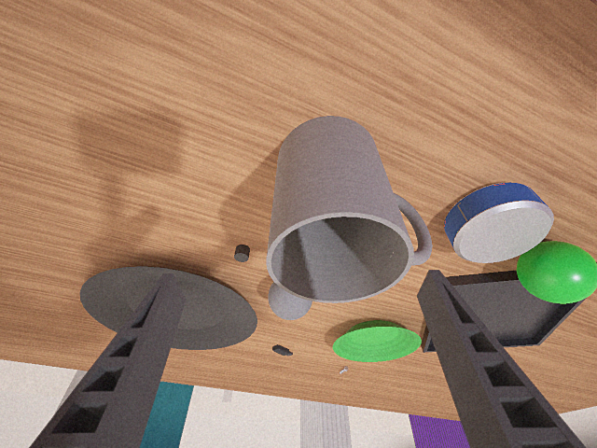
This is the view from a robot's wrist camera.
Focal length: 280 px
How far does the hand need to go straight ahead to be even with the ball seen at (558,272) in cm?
Still 10.5 centimeters.
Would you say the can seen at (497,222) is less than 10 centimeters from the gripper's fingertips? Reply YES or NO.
NO.
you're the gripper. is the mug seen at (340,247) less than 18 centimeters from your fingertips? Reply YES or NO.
YES.
